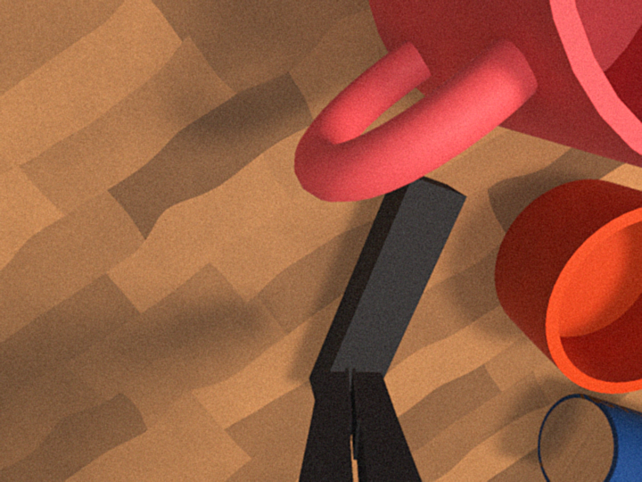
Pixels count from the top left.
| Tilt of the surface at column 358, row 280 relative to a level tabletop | 90 degrees |
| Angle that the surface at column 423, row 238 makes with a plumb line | 90 degrees |
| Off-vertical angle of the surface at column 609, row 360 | 1 degree |
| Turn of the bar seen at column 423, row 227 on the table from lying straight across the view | 69 degrees |
